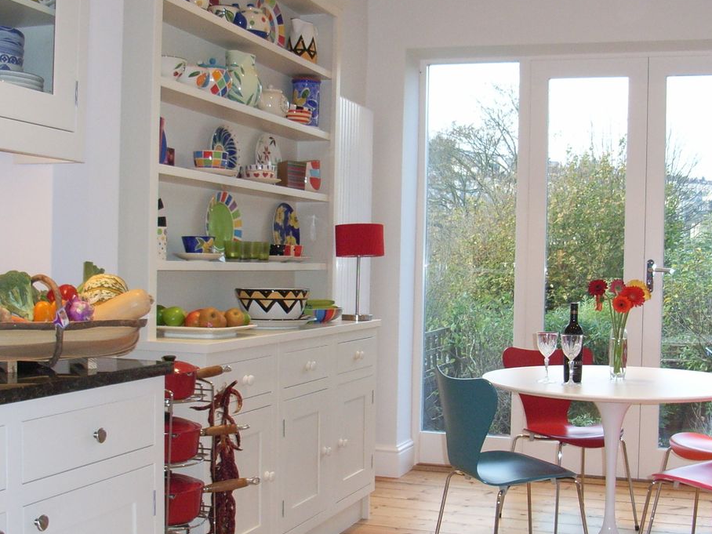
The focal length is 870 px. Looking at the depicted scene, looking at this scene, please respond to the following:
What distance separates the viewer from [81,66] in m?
2.60

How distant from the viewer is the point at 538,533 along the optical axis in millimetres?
3907

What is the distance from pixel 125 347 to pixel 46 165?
2.45ft

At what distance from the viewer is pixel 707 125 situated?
4.76m

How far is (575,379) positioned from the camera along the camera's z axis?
135 inches

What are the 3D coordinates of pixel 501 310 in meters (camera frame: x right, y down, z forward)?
(0.88, 0.26, 5.15)

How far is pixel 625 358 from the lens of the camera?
378cm

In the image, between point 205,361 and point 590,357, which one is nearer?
point 205,361

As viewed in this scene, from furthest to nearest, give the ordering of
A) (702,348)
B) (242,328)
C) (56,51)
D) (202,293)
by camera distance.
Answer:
(702,348)
(202,293)
(242,328)
(56,51)

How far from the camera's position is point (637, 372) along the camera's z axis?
374 centimetres

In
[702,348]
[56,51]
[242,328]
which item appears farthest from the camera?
[702,348]

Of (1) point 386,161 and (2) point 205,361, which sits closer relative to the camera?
(2) point 205,361

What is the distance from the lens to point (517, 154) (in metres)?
5.10

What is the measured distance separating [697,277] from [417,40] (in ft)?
6.97

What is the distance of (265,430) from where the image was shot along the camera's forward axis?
3.16 meters

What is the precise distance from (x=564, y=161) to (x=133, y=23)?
9.37 feet

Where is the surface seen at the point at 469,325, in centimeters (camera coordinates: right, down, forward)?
(69, 36, 522)

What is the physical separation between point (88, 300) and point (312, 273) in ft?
6.78

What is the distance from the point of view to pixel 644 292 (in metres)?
3.45

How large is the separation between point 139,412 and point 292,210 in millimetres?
2088

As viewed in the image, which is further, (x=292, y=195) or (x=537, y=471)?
(x=292, y=195)

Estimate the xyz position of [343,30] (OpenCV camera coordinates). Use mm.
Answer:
(-63, -1307, 4831)

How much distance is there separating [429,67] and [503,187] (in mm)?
881
